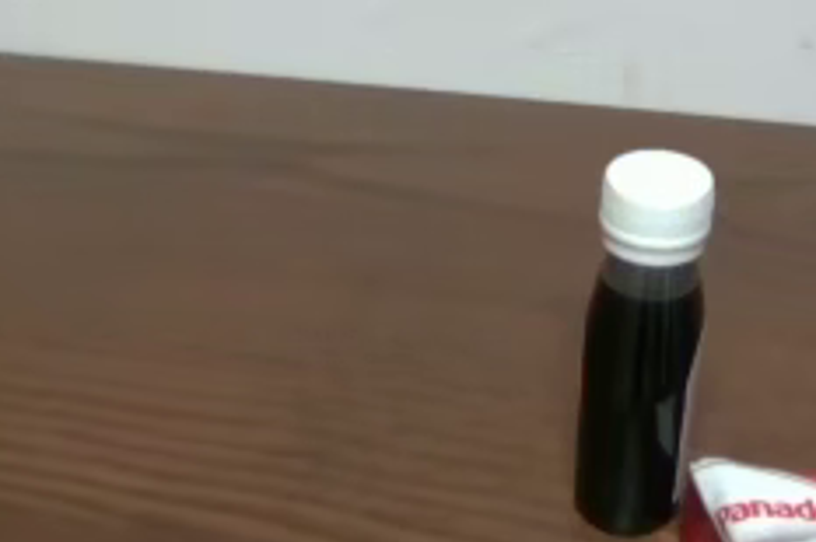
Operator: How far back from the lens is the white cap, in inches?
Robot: Around 11.7 in
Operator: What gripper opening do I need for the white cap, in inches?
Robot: Around 1.2 in
